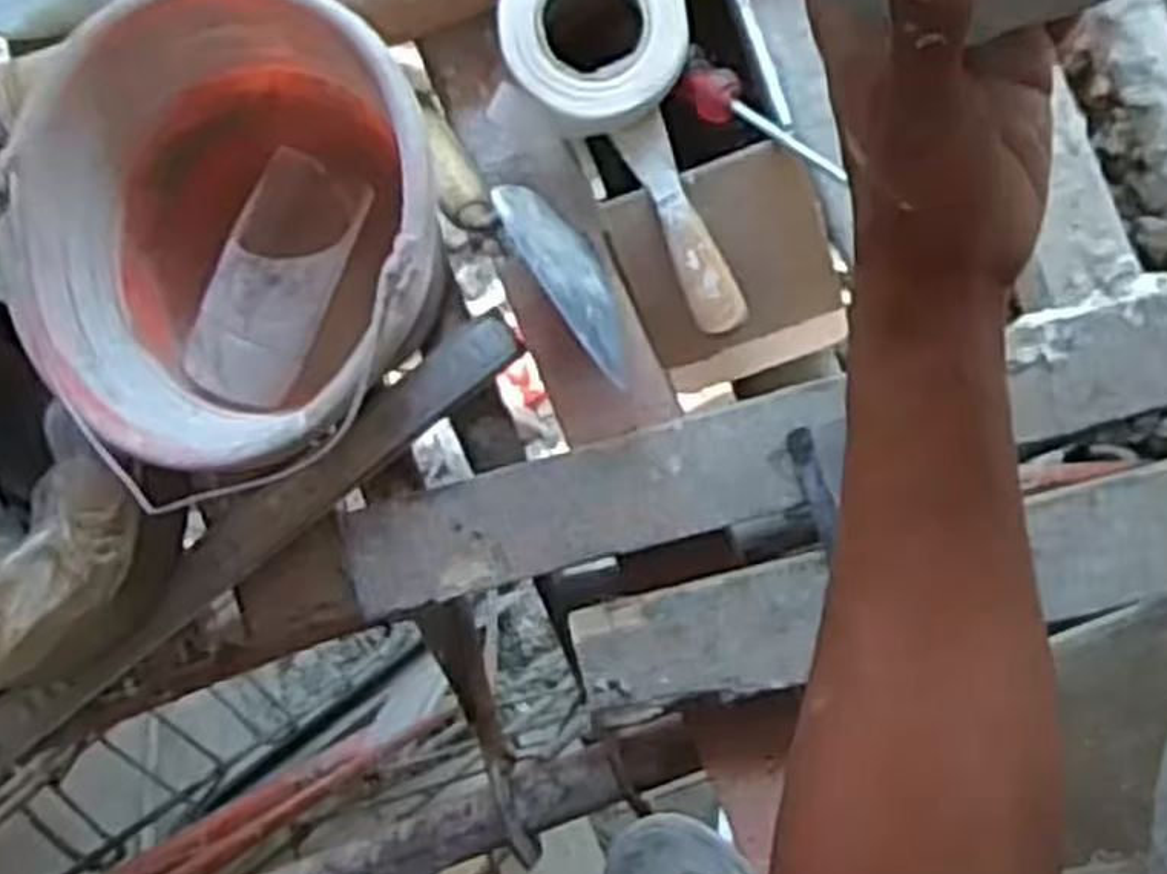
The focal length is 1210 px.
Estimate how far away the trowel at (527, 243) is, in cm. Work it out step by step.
Endpoints: (417, 90), (625, 383)
True span ≈ 21.2 cm
Span in the image = √((625 - 417)² + (383 - 90)²) = 359 px
Depth = focal length × true span / span in the image = 1210 × 21.2 / 359 = 71.5 cm
